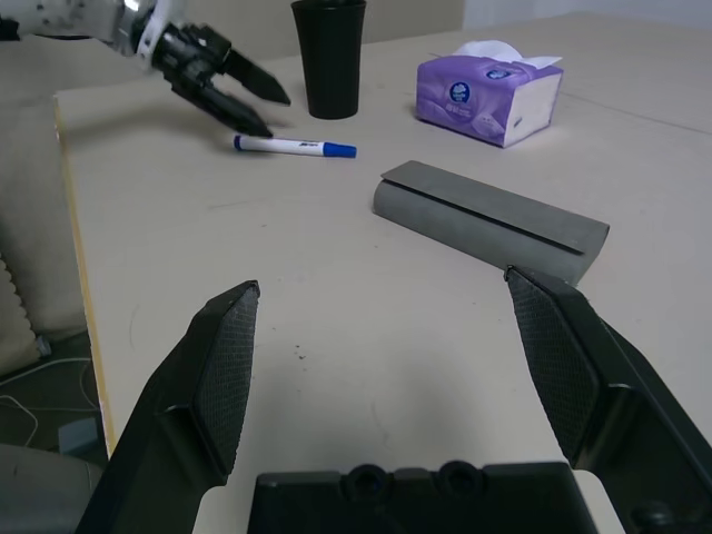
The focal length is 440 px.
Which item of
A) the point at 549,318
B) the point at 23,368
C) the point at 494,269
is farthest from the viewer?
the point at 23,368

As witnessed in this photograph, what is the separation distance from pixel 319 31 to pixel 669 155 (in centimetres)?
37.1

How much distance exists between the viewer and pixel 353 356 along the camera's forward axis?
0.781 ft

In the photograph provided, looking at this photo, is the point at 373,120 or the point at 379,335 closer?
the point at 379,335

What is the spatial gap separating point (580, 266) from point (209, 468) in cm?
23.8

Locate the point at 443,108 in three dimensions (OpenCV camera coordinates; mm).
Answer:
(103, -172, 479)

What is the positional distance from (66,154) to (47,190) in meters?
0.726

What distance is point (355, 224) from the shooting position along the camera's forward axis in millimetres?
344

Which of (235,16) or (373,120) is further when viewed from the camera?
(235,16)

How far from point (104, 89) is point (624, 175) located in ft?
2.289

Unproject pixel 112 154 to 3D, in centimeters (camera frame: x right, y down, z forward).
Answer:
(-25.2, -12.0, 46.6)

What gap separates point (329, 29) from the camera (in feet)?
1.507

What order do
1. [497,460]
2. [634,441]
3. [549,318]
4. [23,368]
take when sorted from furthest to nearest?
[23,368] > [497,460] > [549,318] > [634,441]

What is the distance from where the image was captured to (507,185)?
1.267 ft

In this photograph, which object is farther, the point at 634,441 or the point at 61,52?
the point at 61,52

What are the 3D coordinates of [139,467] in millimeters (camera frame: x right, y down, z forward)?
(-34, 32, 70)

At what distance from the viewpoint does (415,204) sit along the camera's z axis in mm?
318

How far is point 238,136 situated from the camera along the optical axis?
0.456 metres

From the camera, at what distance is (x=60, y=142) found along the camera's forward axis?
0.499 m

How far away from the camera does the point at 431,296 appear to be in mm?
274

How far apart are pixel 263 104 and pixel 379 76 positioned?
19.6cm

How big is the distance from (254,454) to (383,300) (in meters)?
0.118

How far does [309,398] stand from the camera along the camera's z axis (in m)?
0.217
